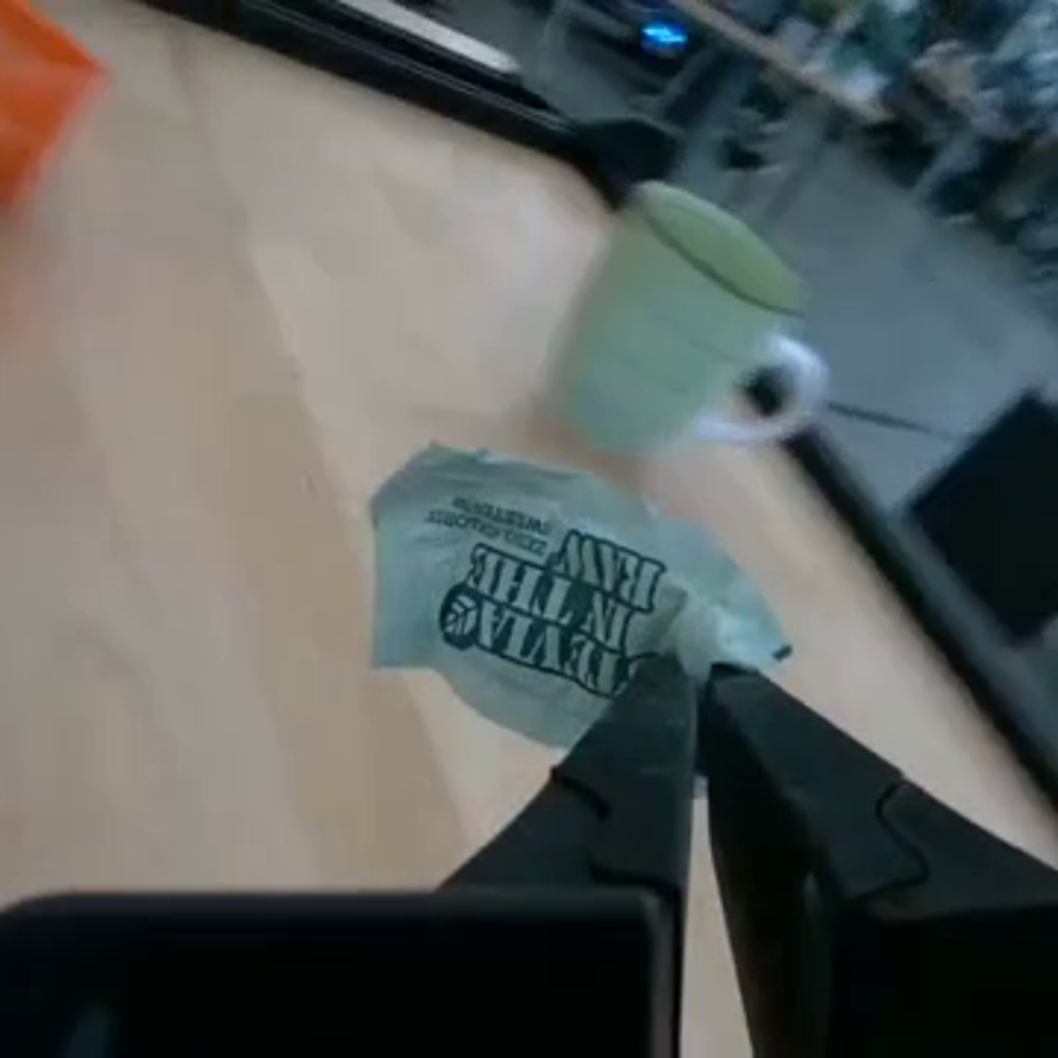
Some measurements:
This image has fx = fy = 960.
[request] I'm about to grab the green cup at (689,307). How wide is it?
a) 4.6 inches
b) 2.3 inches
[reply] a
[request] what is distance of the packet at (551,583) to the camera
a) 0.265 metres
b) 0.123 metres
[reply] b
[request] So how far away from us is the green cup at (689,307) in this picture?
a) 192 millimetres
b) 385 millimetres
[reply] b
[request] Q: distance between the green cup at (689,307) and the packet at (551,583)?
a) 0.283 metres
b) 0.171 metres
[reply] a
